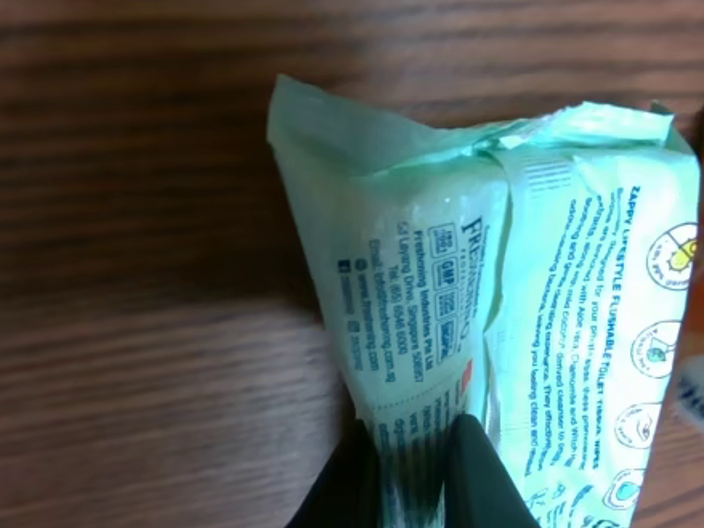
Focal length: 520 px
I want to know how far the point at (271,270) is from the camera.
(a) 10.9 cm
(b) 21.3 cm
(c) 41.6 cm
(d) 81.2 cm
(a) 10.9 cm
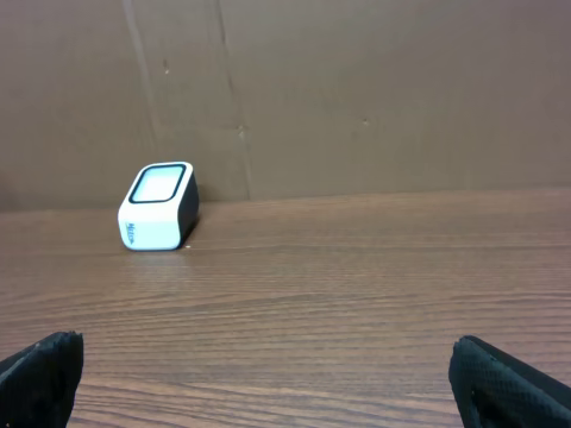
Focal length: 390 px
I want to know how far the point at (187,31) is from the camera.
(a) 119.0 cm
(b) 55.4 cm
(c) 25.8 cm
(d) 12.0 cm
(b) 55.4 cm
